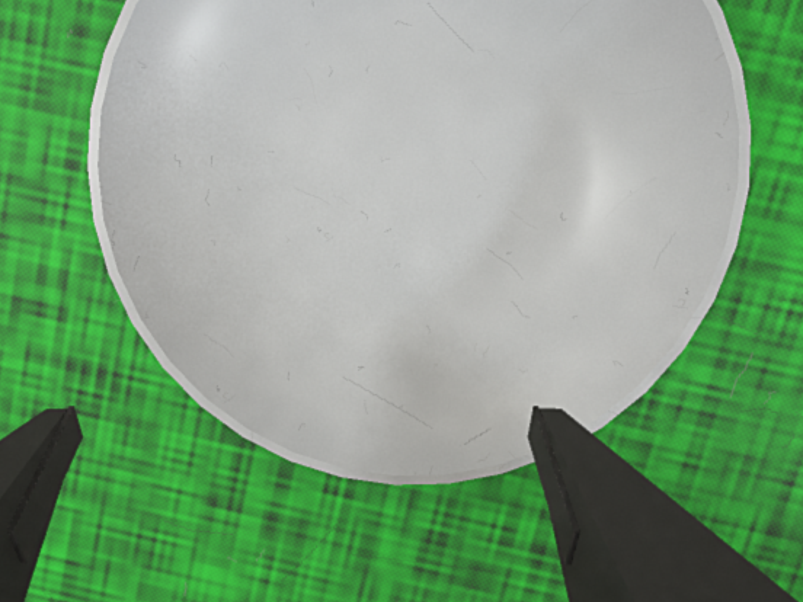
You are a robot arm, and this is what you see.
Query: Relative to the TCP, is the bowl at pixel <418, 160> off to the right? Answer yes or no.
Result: yes
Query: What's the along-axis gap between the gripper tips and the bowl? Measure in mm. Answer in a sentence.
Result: Moving straight along its axis, the tool tip reaches the level of the bowl after 113 millimetres.
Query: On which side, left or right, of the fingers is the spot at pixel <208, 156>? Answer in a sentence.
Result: Relative to my fingers, the spot at pixel <208, 156> is on my left.
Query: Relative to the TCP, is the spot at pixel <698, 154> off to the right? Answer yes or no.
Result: yes
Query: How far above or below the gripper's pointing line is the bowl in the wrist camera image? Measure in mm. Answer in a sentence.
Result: To line the gripper up with the bowl in its own frame, it must move 7 millimetres up.
